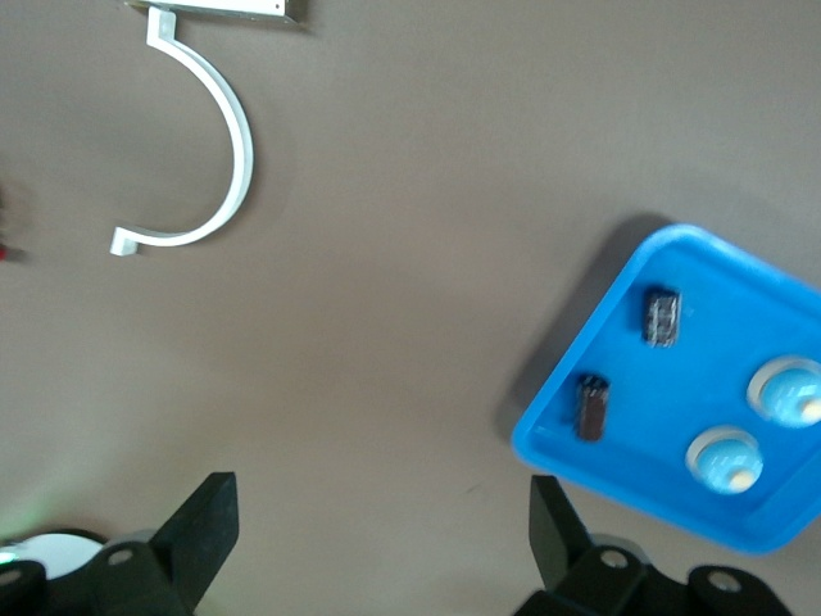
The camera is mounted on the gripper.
Which way, and how far, should the hand shift sideways to be centered on the white curved bracket?
A. right by 23.8 centimetres B. left by 23.8 centimetres
B
How far in front of the end effector tip, along its axis, is the white curved bracket?
A. 125.5 centimetres B. 270.7 centimetres C. 58.2 centimetres D. 27.0 centimetres
D
